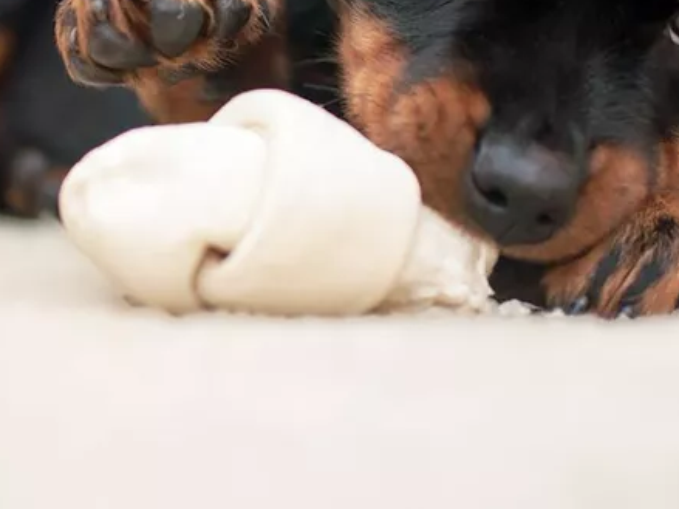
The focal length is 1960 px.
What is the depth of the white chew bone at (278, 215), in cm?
43.0
